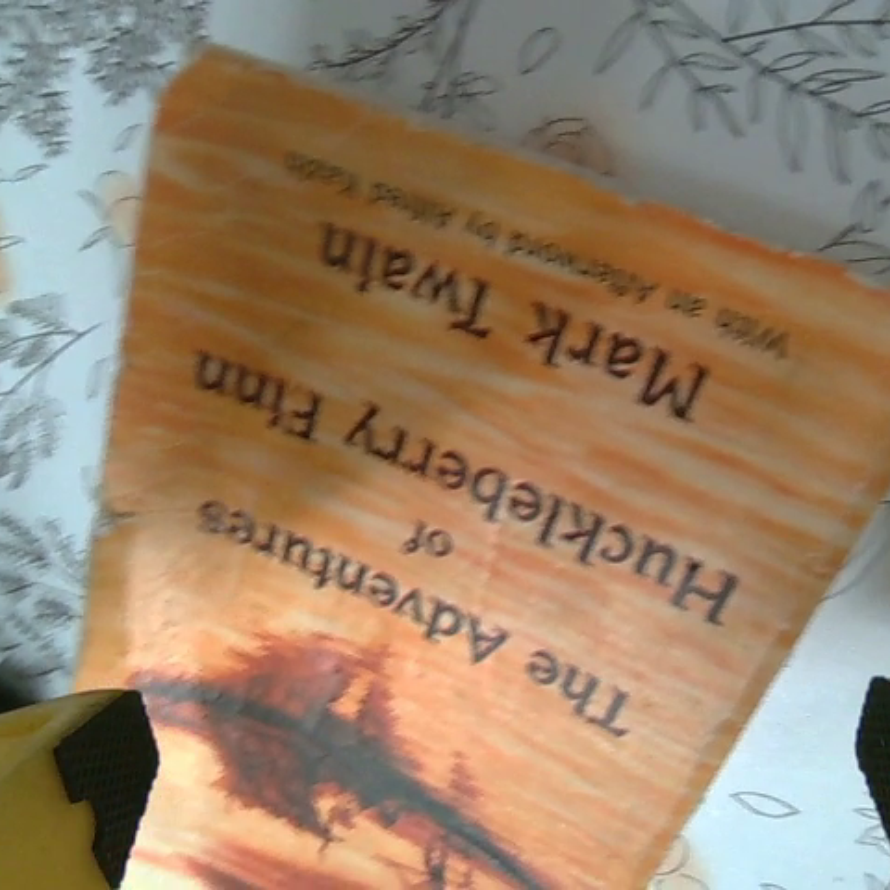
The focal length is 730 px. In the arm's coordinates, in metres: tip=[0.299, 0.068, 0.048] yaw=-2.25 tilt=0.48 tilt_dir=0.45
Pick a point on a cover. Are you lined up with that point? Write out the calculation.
Cover: pixel (510, 483)
Where the gripper would land: (548, 662)
Error right in the picture ≈ -0.005 m
Error up in the picture ≈ 0.028 m
Picture right, in the arm's axes = (cos(yaw), sin(yaw)) = (cos(-2.25), sin(-2.25)) = (-0.628, -0.778)
Picture up, in the arm's axes = (-sin(yaw), cos(yaw)) = (0.778, -0.628)
Move = error right · picture right + error up · picture up = -0.005 · (-0.628, -0.778) + 0.028 · (0.778, -0.628) = (0.025, -0.014) m
New position = tip + move = (0.299, 0.068) + (0.025, -0.014) = (0.324, 0.054) m
Length of the move = √(0.025² + (-0.014)²) = 0.029 m
Lined up (within 0.02 m)? 0.029 ≥ 0.02, so no
